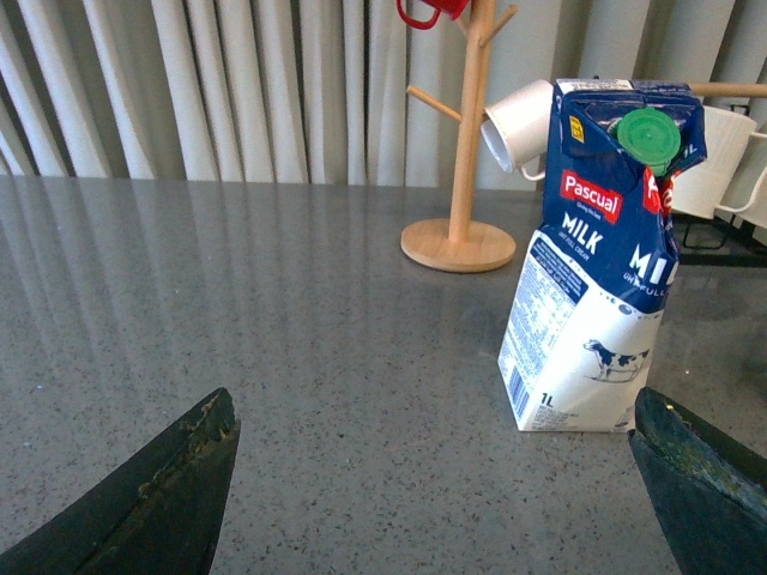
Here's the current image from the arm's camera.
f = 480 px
<question>Pulled directly away from the camera, would the green cap located at [648, 134] lead the way ahead of the wooden mug tree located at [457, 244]?
a. yes
b. no</question>
<answer>b.</answer>
<question>Suppose the image is mirrored top-to-bottom; is the wooden mug tree then positioned higher in it than the cup?
a. no
b. yes</question>
<answer>b.</answer>
<question>A list of the two items meant to run from left to right was accidentally written right to left. Which item heads that mistaken list, the green cap located at [648, 134] or the wooden mug tree?
a. the wooden mug tree
b. the green cap</question>
<answer>b.</answer>
<question>If a divider were set up midway between the green cap located at [648, 134] and the wooden mug tree, which compartment would the green cap located at [648, 134] end up in, from the camera's view: right or left?
a. left
b. right</question>
<answer>b.</answer>
<question>After turning the picture upside down, would the wooden mug tree end up nearer the bottom edge than the cup?
a. yes
b. no</question>
<answer>b.</answer>
<question>If the frame stays fixed, which way must the picture move to put the cup in the centre, right or left?
a. right
b. left</question>
<answer>b.</answer>
